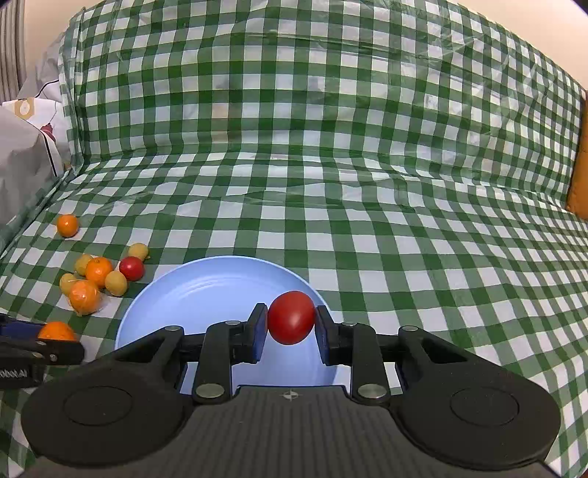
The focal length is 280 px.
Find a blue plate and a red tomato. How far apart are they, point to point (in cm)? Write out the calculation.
Blue plate: at (205, 289), depth ~ 27.9 cm
Red tomato: at (291, 317), depth ~ 12.7 cm
Difference across the image ~ 9.2 cm
Depth difference = 27.9 - 12.7 = 15.2 cm
Straight-line distance = sqrt(difference across the image**2 + depth difference**2) = sqrt(9.2**2 + 15.2**2) = 17.8 cm
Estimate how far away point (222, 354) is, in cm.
7.4
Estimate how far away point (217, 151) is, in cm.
52.0
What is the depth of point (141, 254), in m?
0.305
